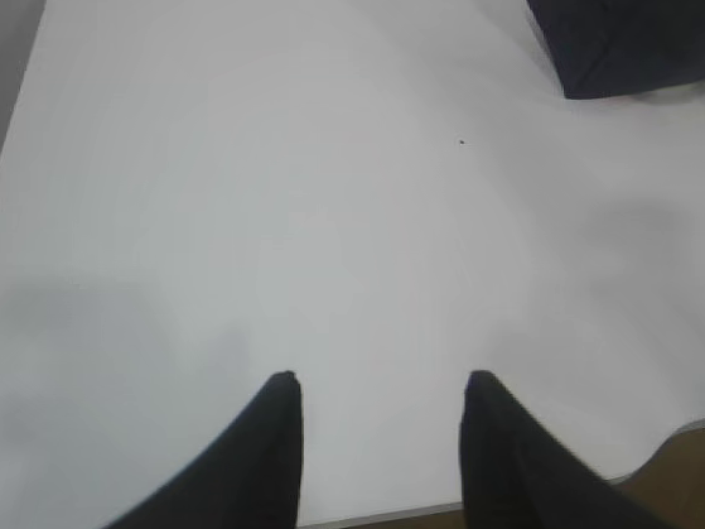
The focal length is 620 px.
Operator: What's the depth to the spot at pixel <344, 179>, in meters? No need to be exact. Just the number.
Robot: 0.49
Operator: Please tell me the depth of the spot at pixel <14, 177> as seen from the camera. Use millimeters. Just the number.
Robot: 495
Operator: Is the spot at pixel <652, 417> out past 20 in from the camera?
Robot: no
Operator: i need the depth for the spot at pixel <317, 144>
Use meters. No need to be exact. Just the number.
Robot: 0.52
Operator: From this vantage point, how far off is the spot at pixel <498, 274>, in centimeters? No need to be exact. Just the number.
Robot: 44
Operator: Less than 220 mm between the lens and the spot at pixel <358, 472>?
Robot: no
